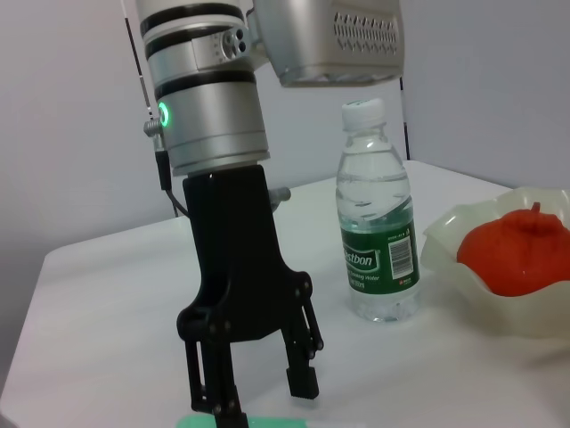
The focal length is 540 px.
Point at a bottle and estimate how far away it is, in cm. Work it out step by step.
Pixel: (378, 242)
Edge pixels: (359, 102), (391, 319)
Size in the image = sqrt((391 - 359)^2 + (319 - 102)^2) = 219 px
Real size: about 17.8 cm
Distance = focal length * real size / size in the image = 540 * 17.8 / 219 = 43.9 cm
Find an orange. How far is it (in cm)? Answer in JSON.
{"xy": [512, 254], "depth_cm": 42.2}
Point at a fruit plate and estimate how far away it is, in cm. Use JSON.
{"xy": [453, 239], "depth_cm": 48.9}
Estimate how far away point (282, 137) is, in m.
0.86
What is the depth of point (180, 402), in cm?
39.8
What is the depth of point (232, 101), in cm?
27.7
